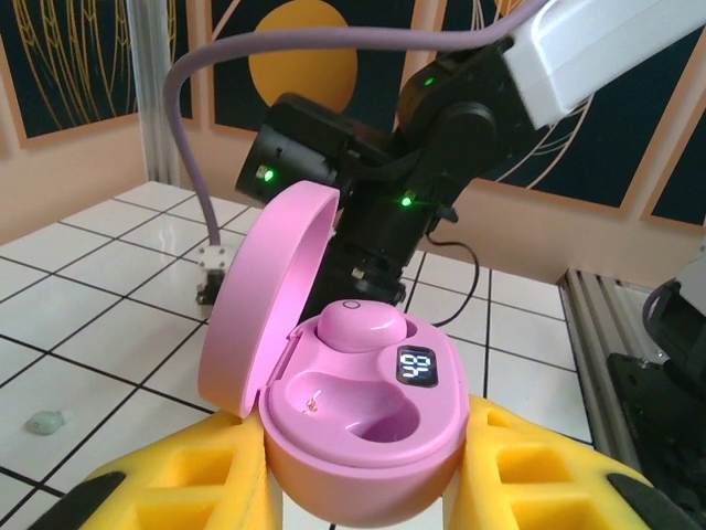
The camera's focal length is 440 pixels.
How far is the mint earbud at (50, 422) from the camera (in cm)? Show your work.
Actual size ≈ 3.0 cm
Opposite edges: (25, 422), (64, 422)
Size in pixels = 64 - 25 = 39 px
Depth = focal length * actual size / size in pixels = 440 * 3.0 / 39 = 33.8 cm
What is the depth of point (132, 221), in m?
0.636
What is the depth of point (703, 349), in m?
0.333
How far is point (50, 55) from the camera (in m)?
0.558
